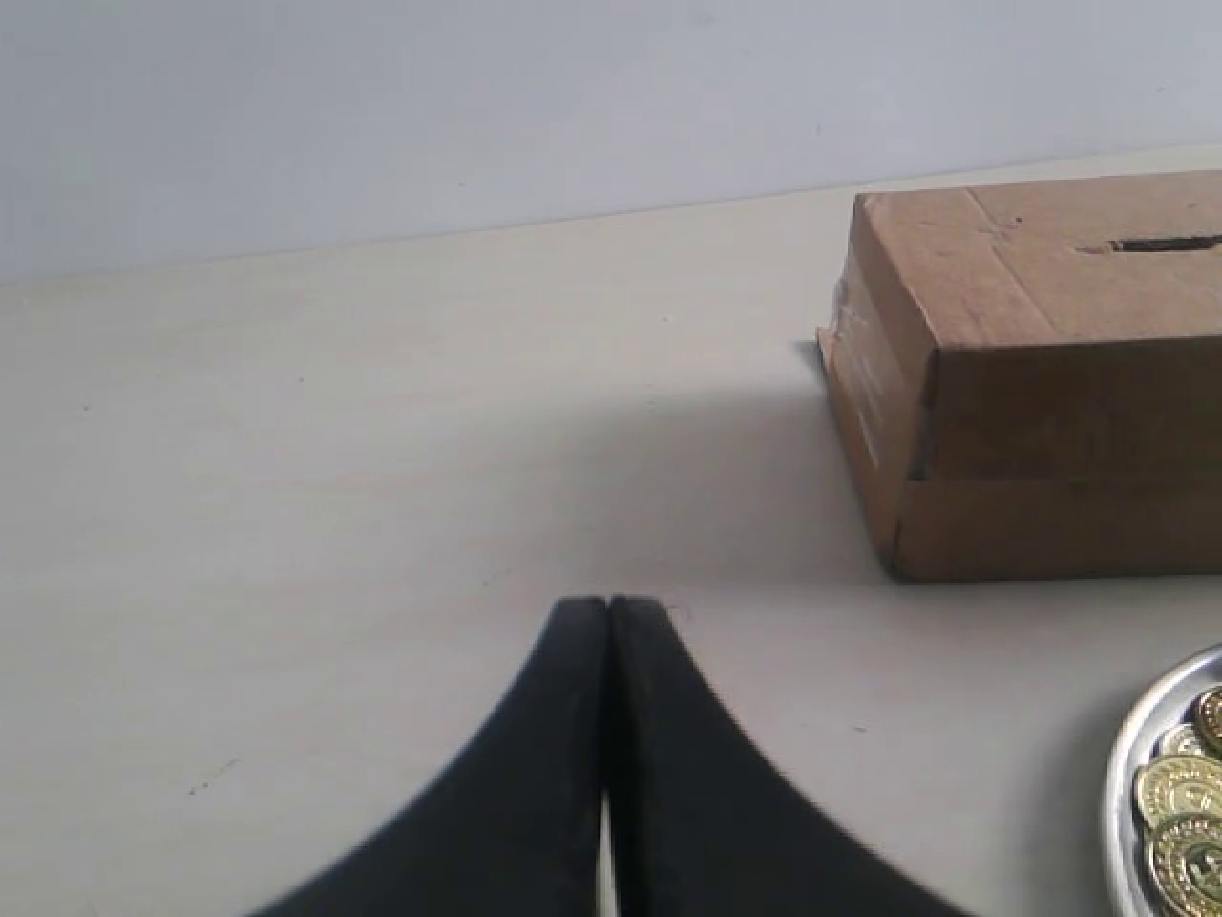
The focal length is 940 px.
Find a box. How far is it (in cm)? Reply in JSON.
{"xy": [1060, 430], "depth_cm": 31.5}
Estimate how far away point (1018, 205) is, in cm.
38.6
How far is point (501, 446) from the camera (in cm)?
46.3
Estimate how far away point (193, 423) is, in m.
0.50
